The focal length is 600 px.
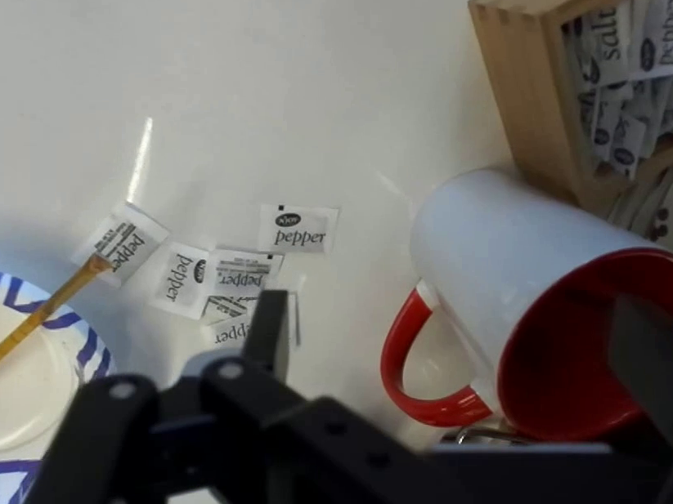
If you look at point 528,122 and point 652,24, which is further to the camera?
point 528,122

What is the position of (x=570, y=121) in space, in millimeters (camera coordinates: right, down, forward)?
(94, -53, 243)

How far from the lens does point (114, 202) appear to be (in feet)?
0.882

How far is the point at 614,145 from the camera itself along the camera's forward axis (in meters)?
0.257

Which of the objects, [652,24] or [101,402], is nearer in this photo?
[101,402]

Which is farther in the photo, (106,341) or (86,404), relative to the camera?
(106,341)

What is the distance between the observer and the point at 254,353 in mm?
125

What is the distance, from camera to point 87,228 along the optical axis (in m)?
0.271

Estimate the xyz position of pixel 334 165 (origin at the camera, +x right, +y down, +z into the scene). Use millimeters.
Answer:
(-1, -42, 289)

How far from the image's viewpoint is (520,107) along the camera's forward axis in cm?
27.4

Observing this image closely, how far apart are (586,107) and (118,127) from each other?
19.9 centimetres

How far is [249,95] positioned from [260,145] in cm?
2.3

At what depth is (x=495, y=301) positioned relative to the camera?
0.229 meters

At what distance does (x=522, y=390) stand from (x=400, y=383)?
2.31 inches

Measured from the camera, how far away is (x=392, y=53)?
0.892 feet

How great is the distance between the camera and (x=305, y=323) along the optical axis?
32.5 centimetres

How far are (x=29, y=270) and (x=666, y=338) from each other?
0.834 ft

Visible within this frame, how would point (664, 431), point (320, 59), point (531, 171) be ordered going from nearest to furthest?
point (664, 431) → point (320, 59) → point (531, 171)

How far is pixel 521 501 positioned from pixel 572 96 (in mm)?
195

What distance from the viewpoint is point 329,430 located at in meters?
0.091

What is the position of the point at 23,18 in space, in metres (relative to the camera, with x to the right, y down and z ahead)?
(-0.119, -0.089, 0.228)

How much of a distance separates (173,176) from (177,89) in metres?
0.039

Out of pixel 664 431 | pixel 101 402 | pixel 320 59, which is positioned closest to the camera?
pixel 101 402
